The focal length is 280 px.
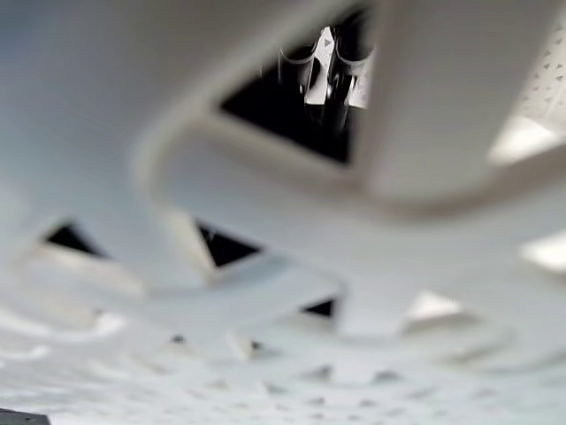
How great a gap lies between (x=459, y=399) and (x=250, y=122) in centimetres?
11.7

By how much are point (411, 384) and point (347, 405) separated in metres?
0.024

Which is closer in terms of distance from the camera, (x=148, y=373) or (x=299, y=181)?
(x=299, y=181)

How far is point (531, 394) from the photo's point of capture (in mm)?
81

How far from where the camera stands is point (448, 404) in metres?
0.098

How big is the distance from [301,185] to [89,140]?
35 mm

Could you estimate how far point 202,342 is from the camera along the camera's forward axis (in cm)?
6.9

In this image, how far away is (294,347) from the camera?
0.235ft

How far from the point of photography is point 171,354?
8.3 centimetres

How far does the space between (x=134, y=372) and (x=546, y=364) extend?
0.370 feet

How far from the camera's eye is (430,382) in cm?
9.5

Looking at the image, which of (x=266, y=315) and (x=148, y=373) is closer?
(x=266, y=315)

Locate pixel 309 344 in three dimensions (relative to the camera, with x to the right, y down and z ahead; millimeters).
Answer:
(10, 30, 71)

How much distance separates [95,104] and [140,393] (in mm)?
99

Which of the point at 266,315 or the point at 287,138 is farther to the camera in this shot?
the point at 287,138

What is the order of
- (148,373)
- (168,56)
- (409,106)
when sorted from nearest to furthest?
(168,56) < (409,106) < (148,373)

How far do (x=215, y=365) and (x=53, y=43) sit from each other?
8.2 cm

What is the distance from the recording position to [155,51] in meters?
0.033

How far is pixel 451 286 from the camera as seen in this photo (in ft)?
0.158

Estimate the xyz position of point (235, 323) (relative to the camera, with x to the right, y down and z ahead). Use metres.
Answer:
(-0.008, 0.022, 0.063)

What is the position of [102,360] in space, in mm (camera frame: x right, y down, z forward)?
(-50, 41, 84)

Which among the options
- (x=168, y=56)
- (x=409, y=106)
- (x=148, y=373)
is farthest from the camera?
(x=148, y=373)

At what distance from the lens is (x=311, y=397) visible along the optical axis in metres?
0.092
